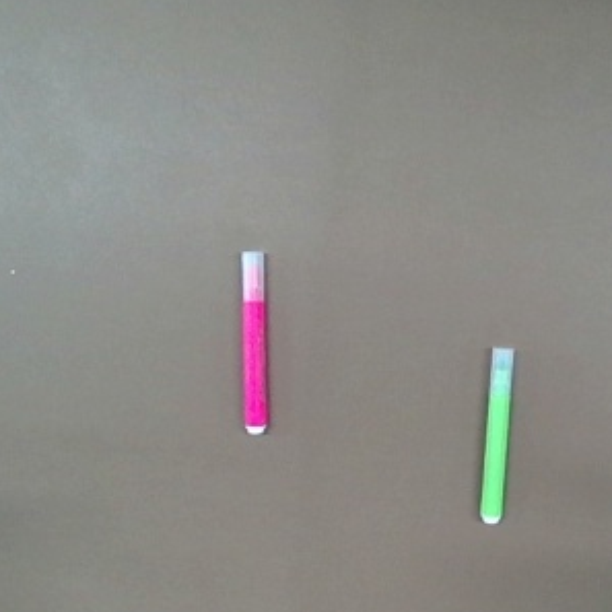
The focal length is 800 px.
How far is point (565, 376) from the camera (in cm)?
59.3
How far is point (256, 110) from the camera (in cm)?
56.2
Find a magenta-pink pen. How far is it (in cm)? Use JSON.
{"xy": [250, 262], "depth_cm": 57.7}
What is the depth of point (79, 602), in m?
0.625
